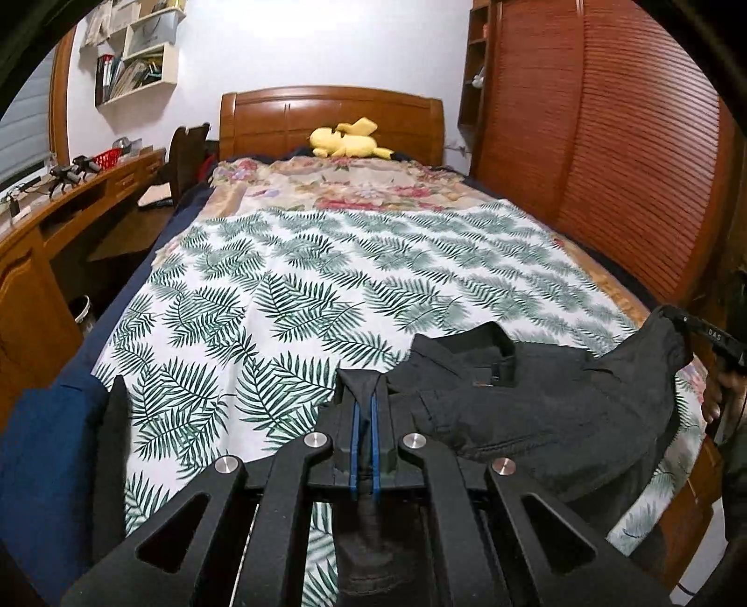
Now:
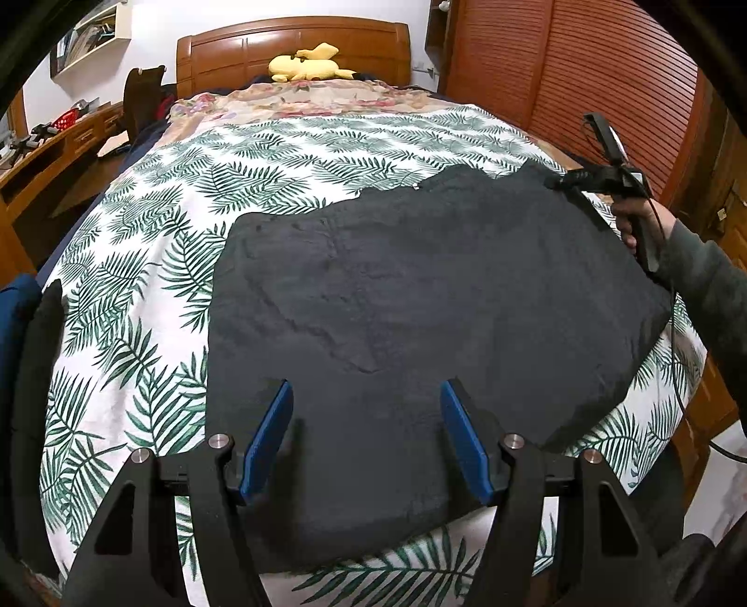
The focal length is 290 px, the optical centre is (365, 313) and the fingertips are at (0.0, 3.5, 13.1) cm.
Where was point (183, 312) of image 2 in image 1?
[264, 446]
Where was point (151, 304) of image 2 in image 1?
[234, 437]
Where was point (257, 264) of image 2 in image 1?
[335, 413]
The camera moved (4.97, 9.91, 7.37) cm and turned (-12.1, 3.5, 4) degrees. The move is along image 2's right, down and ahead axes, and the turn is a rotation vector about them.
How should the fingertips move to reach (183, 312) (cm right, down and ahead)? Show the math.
Same point in image 1: (264, 446)
Lens distortion: too large to triangulate
Estimated depth ≈ 23.8 cm
Right of the camera ≈ -17.5 cm
Down from the camera ≈ -0.1 cm
From the fingertips = (right, down, depth) - fingertips = (-17.5, -0.1, 23.8) - (0.0, 3.5, 13.1) = (-17.5, -3.6, 10.7) cm
Between the fingers? no
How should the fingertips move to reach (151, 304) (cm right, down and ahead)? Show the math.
Same point in image 1: (234, 437)
Lens distortion: too large to triangulate
Estimated depth ≈ 22.7 cm
Right of the camera ≈ -21.1 cm
Down from the camera ≈ -0.9 cm
From the fingertips = (right, down, depth) - fingertips = (-21.1, -0.9, 22.7) - (0.0, 3.5, 13.1) = (-21.1, -4.4, 9.6) cm
Between the fingers? no
